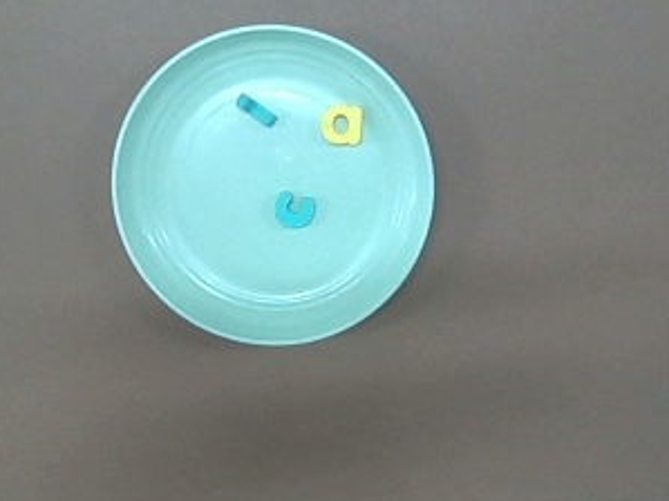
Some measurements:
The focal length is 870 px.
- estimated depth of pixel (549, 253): 22.3 in.
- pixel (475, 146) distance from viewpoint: 21.8 in.
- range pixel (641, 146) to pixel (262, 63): 9.6 in.
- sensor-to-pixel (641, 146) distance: 21.8 in.
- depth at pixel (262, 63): 20.9 in.
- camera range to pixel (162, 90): 20.7 in.
